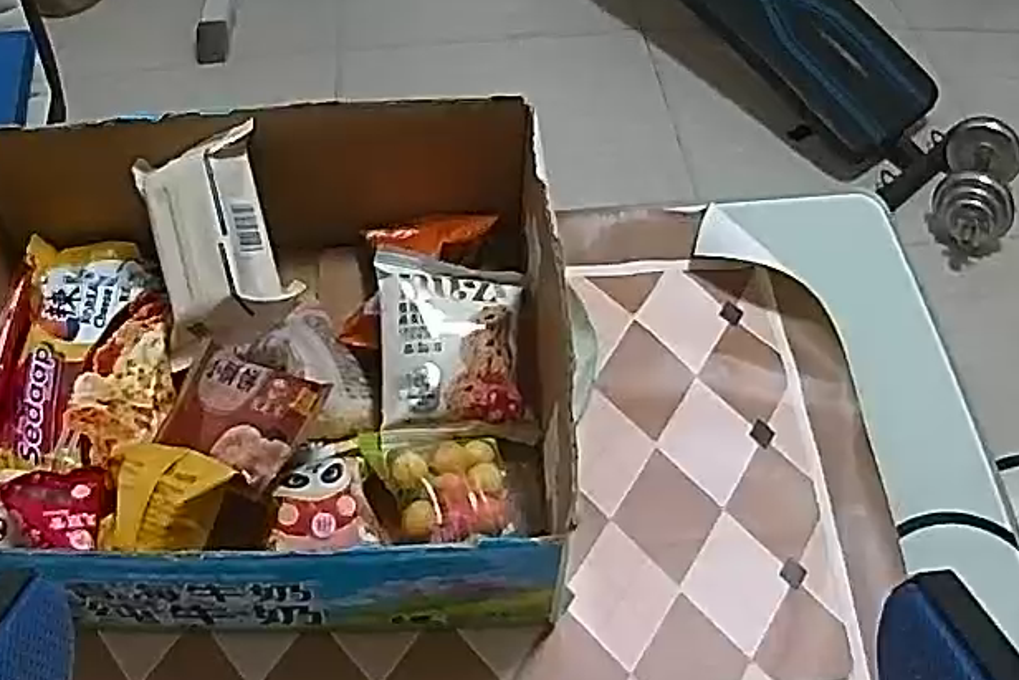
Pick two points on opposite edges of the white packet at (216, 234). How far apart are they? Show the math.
Actual size ≈ 10.1 cm
Edges: (192, 150), (245, 334)
Size in pixels = √((245 − 192)² + (334 − 150)²) = 191 px
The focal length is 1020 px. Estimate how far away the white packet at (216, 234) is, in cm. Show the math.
Distance = focal length × actual size ÷ size in pixels = 1020 × 10.1 ÷ 191 = 53.9 cm
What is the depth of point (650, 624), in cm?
48.1
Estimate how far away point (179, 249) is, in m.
0.523
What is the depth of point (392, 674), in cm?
46.7
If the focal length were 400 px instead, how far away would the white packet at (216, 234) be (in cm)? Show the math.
Distance = focal length × actual size ÷ size in pixels = 400 × 10.1 ÷ 191 = 21.2 cm
